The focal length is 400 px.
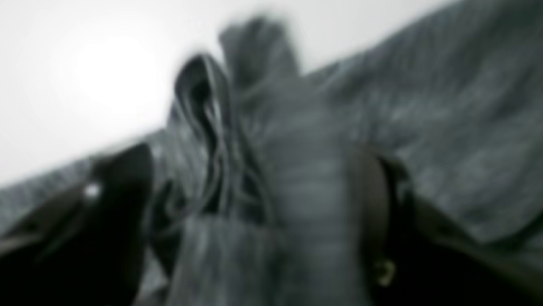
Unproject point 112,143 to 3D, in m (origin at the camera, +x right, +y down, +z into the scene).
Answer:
(-0.073, -0.004, 0.178)

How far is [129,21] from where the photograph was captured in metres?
0.189

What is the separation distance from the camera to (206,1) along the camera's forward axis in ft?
0.622

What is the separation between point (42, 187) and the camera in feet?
0.575

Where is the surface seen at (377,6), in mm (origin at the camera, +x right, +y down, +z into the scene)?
(46, -65, 190)

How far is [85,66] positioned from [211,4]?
0.065 m

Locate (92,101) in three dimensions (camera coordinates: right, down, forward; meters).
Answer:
(-0.084, -0.024, 0.183)

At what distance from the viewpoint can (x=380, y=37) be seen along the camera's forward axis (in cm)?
18.0

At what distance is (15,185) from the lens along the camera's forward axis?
0.176 metres

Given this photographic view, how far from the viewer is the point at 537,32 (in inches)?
7.06

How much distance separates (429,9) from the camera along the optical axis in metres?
0.187

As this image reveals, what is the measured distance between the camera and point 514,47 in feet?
0.583

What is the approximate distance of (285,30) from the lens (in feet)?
0.614
